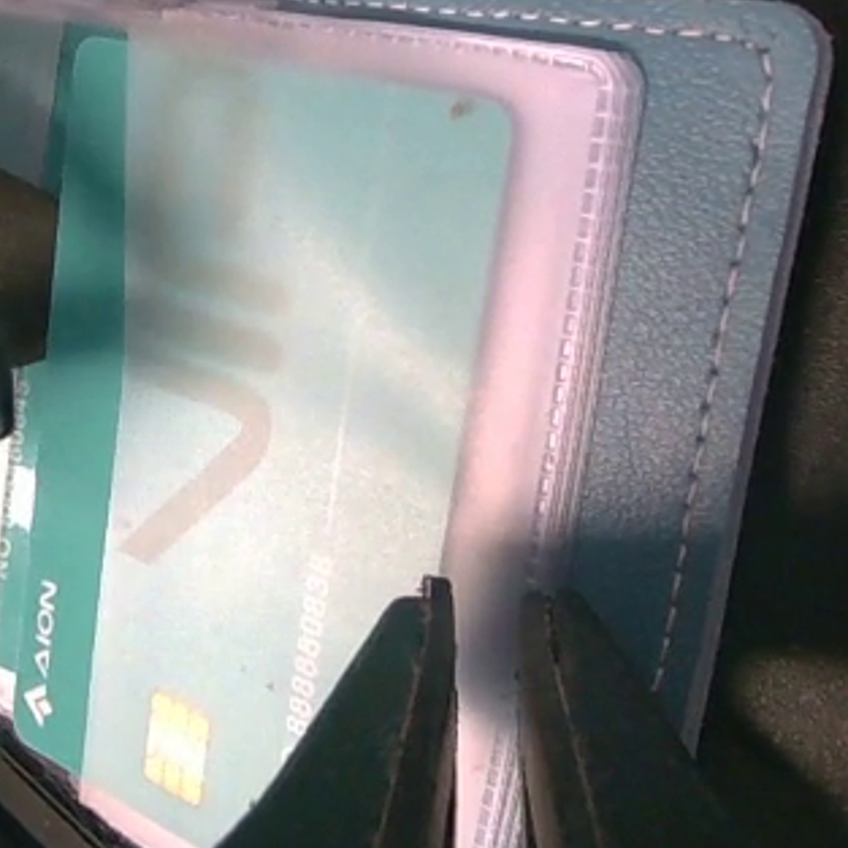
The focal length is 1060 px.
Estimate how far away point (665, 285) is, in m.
0.091
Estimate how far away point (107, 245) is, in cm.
11.8
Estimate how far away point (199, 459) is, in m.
0.113
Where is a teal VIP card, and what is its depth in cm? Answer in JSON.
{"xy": [256, 386], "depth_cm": 10.9}
